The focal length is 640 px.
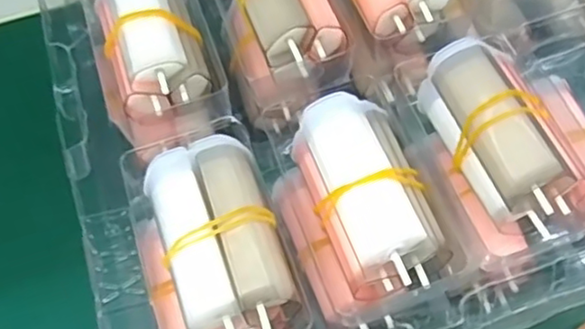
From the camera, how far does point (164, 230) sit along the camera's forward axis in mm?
212

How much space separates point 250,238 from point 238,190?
0.019 metres

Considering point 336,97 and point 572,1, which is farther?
point 572,1

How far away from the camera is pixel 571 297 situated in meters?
0.219

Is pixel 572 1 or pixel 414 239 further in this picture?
pixel 572 1

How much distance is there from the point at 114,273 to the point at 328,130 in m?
0.085

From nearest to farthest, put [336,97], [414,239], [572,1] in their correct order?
[414,239] → [336,97] → [572,1]

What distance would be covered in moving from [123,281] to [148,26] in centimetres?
10.2

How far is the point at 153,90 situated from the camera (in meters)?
0.248

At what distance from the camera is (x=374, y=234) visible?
203 mm

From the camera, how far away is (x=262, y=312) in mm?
196

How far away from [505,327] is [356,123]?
9.1cm

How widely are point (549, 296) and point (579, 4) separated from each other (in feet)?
0.482

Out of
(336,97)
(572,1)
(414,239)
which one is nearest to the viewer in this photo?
(414,239)

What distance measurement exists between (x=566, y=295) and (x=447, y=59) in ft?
0.307

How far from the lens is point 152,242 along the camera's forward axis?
21.5cm

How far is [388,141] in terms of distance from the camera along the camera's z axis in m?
0.228

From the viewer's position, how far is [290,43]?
25.0cm

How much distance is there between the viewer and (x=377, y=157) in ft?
0.711

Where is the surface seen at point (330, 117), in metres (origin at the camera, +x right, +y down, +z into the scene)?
(0.013, -0.016, 0.223)

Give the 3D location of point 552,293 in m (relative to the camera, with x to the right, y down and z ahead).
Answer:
(0.092, 0.046, 0.221)

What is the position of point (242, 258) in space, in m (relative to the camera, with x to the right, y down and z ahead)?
(-0.015, 0.029, 0.197)
